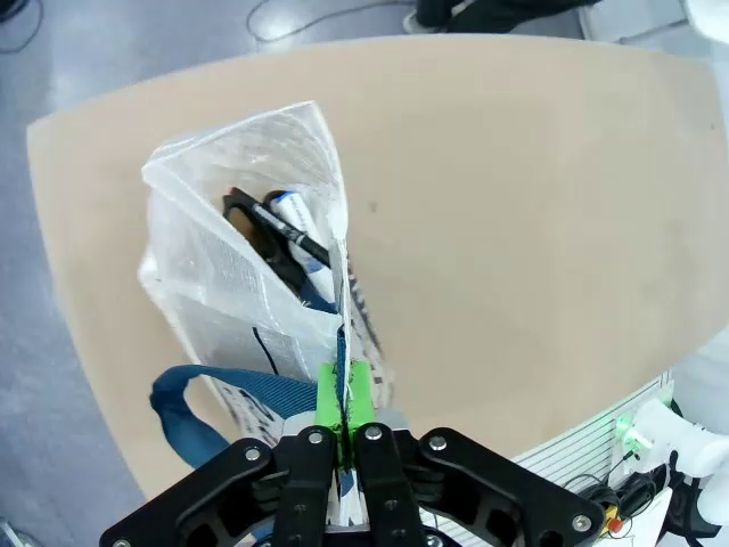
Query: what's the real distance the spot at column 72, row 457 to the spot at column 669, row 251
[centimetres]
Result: Somewhere around 194.7 centimeters.
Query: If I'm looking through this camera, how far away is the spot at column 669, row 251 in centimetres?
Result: Roughly 57.7 centimeters from the viewpoint.
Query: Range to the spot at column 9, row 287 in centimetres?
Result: Somewhere near 109.5 centimeters.
